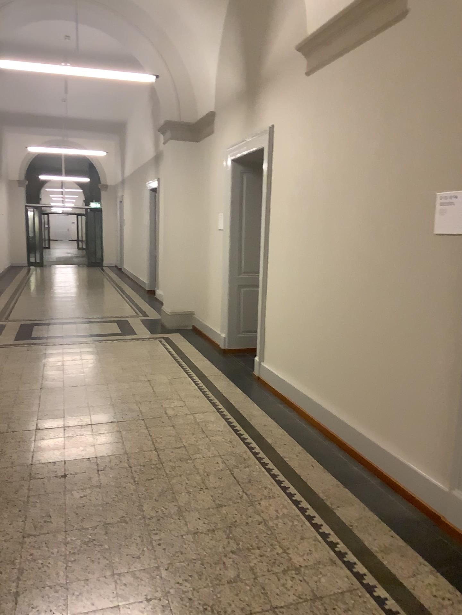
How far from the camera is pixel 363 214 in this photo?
11.3 feet

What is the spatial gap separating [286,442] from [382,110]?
2346 mm

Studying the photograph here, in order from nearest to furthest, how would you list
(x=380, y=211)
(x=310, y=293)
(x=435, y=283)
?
(x=435, y=283), (x=380, y=211), (x=310, y=293)

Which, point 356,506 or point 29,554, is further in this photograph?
point 356,506

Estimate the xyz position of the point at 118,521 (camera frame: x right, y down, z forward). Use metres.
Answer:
(-0.58, 1.15, 2.65)

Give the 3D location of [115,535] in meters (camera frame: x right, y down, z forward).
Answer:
(-0.57, 1.17, 2.53)

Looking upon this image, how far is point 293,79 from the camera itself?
449 cm

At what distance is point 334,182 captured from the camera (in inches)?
149

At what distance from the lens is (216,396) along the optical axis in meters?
4.68

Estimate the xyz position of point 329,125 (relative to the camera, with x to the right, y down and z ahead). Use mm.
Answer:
(753, -1331, 3854)

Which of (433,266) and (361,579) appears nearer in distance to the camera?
(361,579)

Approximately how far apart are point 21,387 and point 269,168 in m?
3.12

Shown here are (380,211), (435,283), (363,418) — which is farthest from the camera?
(363,418)

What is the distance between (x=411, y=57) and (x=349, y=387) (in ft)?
7.06

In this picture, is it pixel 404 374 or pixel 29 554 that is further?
pixel 404 374

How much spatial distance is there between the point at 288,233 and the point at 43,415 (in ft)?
8.48

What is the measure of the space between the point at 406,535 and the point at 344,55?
124 inches

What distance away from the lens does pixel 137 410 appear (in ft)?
13.8

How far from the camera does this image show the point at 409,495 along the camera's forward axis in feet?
9.58

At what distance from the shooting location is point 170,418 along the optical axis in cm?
410

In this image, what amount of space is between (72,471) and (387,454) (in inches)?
77.1

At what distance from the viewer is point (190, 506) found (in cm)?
281

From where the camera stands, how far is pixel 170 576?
2.25 metres
